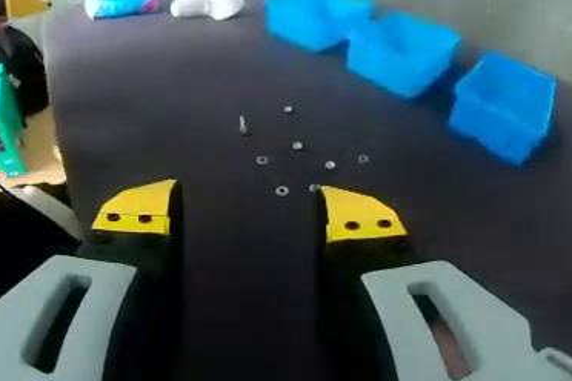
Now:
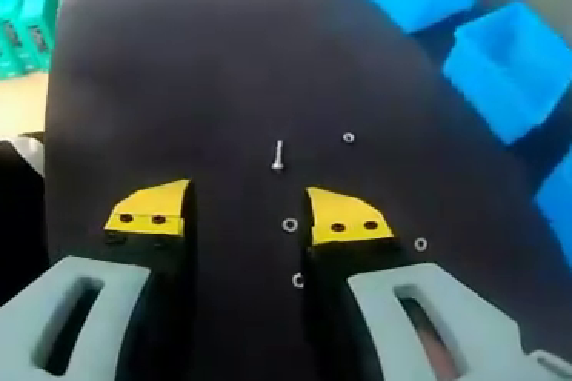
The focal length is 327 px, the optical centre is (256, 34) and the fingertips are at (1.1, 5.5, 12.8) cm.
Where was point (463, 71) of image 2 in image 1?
[361, 61]
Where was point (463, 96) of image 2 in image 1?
[366, 78]
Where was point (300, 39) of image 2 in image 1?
[239, 66]
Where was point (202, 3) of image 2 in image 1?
[162, 55]
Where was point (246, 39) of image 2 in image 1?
[200, 71]
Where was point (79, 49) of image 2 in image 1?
[70, 98]
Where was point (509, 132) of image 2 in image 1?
[409, 89]
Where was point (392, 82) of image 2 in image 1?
[311, 80]
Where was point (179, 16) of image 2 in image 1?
[147, 63]
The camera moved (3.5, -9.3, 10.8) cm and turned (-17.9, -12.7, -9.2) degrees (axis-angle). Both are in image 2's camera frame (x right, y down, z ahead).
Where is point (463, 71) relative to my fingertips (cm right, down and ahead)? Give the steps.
In image 1: (361, 61)
Lens distortion: large, but it has little effect on this depth
Corrected for the turn = (361, 61) rotated by (17.9, 12.7, 9.2) degrees = (453, -20)
Disparity in y = -20 − 71 = -91 px
Pixels from centre = -20 − 34 = -54 px
Depth = (focal length × move down − pixels from centre × move ahead) ÷ disparity = (327 × (-9.3) − (-54) × 10.8) ÷ (-91) = (-3041.1 − (-583.2)) ÷ (-91) = -2457.9 ÷ (-91) = 27.0 cm
Right of the camera ≈ 20.1 cm
Down from the camera ≈ 3.6 cm
Offset = (right, down, depth) − fingertips = (20.1, 3.6, 27.0) − (1.1, 5.5, 12.8) = (19.0, -1.9, 14.2) cm
Between the fingers? no
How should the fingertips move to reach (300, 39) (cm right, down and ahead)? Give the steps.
In image 1: (239, 66)
Lens distortion: small
Corrected for the turn = (239, 66) rotated by (17.9, 12.7, 9.2) degrees = (316, -35)
Disparity in y = -35 − 39 = -74 px
Pixels from centre = -35 − 34 = -69 px
Depth = (focal length × move down − pixels from centre × move ahead) ÷ disparity = (327 × (-9.3) − (-69) × 10.8) ÷ (-74) = (-3041.1 − (-745.2)) ÷ (-74) = -2295.9 ÷ (-74) = 31.0 cm
Right of the camera = (x − centre x) × depth ÷ focal length = (300 − 256) × 31.0 ÷ 327 = 4.2 cm
Down from the camera = (y − centre y) × depth ÷ focal length = (39 − 34) × 31.0 ÷ 327 = 0.5 cm
Offset = (right, down, depth) − fingertips = (4.2, 0.5, 31.0) − (1.1, 5.5, 12.8) = (3.1, -5.0, 18.2) cm
Between the fingers? no
